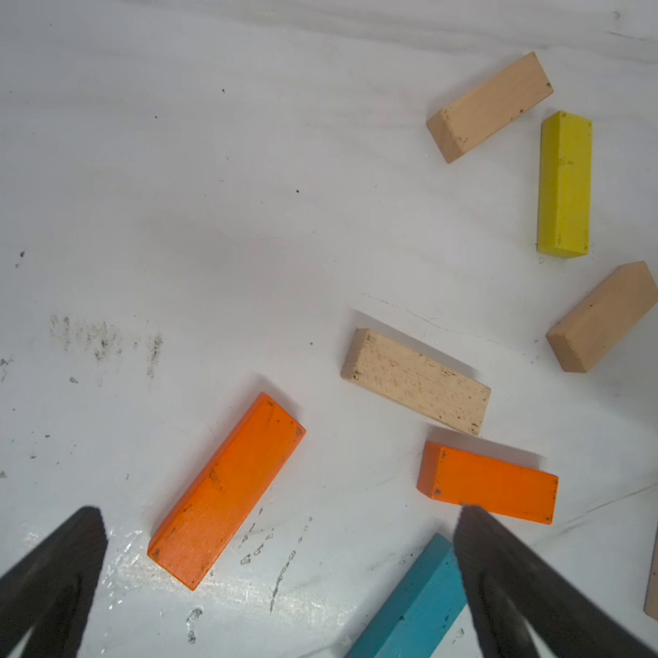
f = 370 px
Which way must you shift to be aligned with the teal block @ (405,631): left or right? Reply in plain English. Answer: The teal block @ (405,631) lies to the gripper's right.
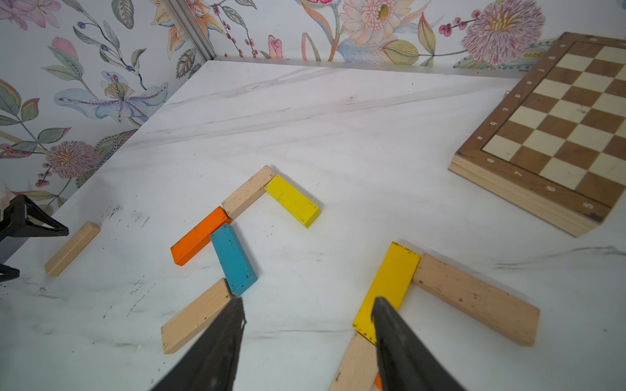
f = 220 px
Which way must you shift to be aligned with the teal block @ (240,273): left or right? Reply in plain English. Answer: The teal block @ (240,273) lies to the gripper's left.
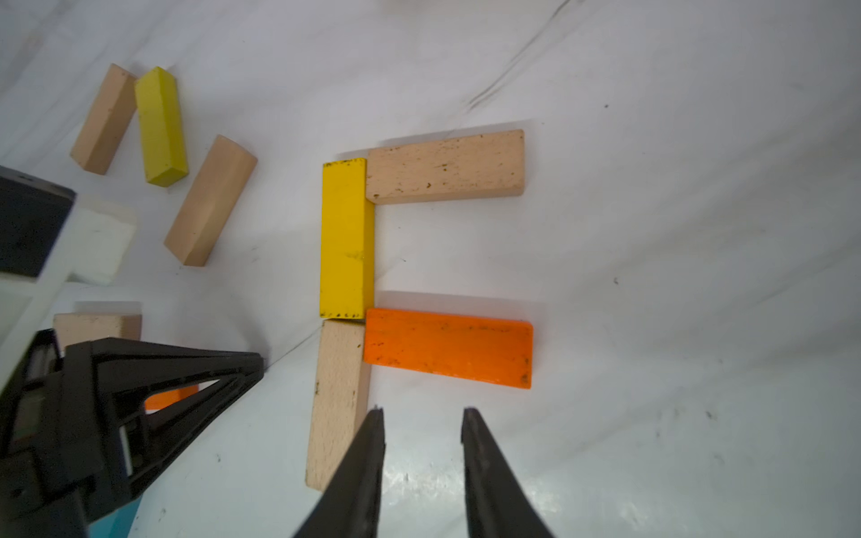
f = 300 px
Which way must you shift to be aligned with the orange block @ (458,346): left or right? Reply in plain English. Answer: The orange block @ (458,346) lies to the gripper's right.
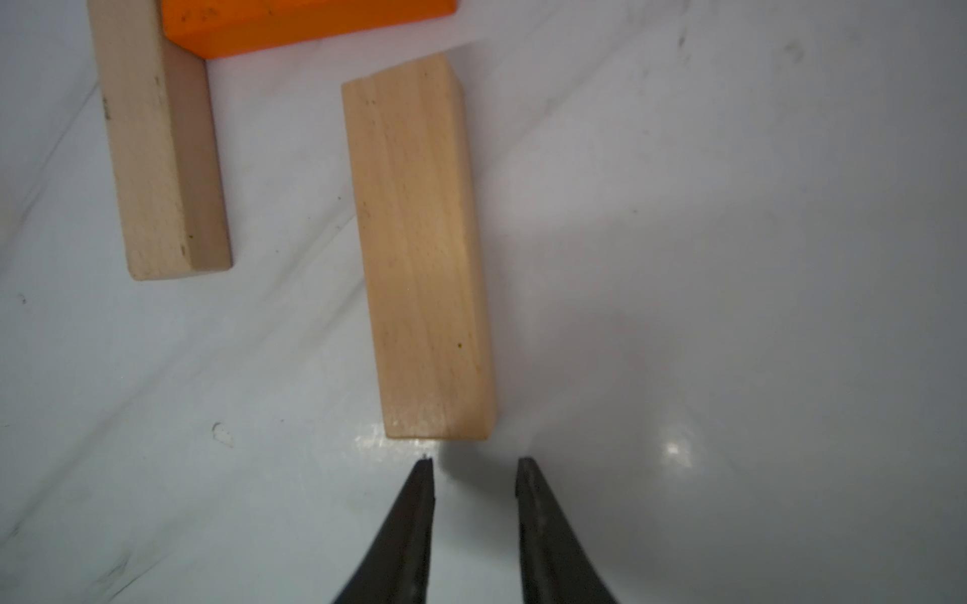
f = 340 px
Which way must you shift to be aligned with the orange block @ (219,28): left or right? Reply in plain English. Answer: The orange block @ (219,28) lies to the gripper's left.
